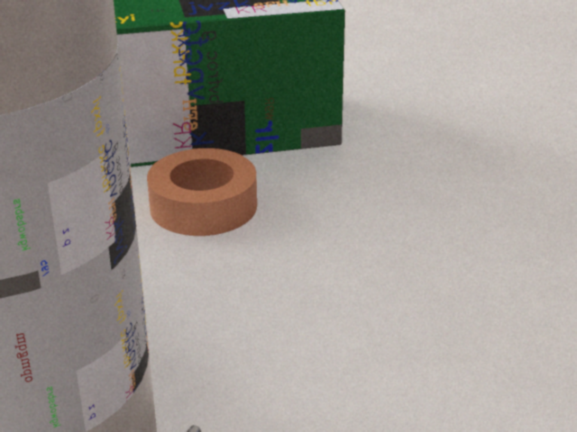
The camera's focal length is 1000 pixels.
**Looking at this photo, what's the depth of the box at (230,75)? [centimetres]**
approximately 52.9 cm

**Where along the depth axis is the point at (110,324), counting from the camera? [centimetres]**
approximately 31.1 cm

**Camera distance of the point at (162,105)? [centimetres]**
approximately 53.0 cm

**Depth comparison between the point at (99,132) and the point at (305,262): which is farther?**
the point at (305,262)

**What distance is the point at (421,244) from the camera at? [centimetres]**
approximately 48.1 cm

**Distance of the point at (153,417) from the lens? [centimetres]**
approximately 36.3 cm

